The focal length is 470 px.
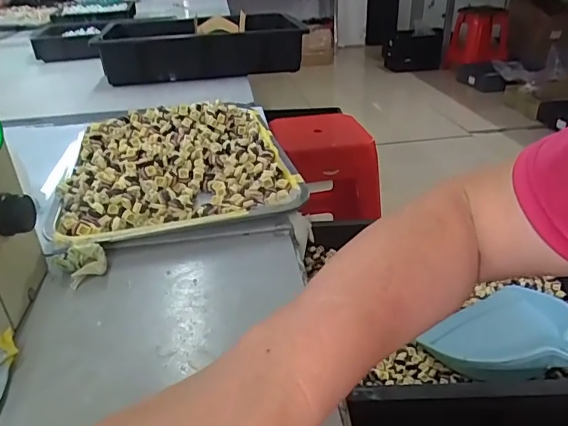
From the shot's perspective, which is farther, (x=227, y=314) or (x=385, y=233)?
(x=227, y=314)

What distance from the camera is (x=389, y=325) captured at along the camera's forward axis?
245 millimetres

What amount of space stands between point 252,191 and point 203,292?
146 millimetres

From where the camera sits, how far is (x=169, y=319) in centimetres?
36.6

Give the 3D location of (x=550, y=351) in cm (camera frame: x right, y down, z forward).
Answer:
(34.0, 17.7, 59.9)

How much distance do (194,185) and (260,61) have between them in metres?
0.609

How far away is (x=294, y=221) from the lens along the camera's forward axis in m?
0.468

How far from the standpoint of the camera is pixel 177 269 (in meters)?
0.421

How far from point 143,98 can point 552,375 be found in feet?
3.167

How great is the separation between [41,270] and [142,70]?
75.4 cm

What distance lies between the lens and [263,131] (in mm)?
655

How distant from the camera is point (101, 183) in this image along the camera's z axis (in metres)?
0.507

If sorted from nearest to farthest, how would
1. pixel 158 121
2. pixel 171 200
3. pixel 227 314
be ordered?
pixel 227 314
pixel 171 200
pixel 158 121

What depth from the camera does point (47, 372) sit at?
32.4 centimetres

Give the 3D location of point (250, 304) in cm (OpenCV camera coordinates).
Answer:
(-2.7, 7.4, 38.1)

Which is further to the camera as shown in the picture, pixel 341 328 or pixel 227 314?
pixel 227 314

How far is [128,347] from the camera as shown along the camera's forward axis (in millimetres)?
346

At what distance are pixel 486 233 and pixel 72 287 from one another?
12.93 inches

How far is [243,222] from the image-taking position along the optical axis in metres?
0.462

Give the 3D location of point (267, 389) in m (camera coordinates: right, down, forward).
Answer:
(-0.007, 0.072, 0.190)

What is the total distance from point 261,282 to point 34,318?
182mm

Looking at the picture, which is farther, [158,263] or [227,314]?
[158,263]

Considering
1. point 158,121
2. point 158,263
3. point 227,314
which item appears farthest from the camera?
point 158,121
